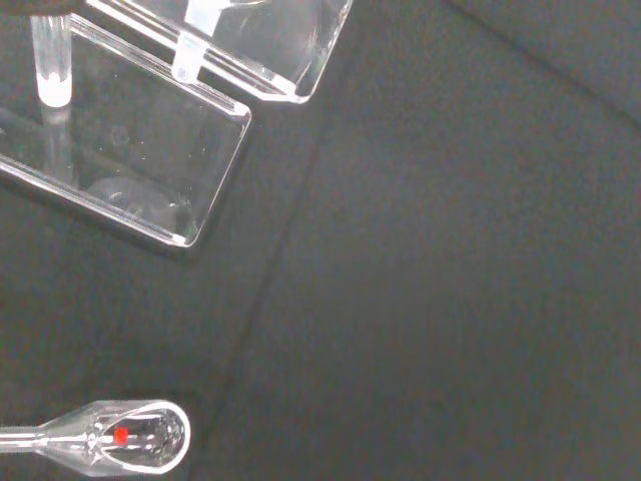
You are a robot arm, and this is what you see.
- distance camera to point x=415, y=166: 419 mm
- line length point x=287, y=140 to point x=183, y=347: 142 mm
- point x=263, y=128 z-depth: 380 mm
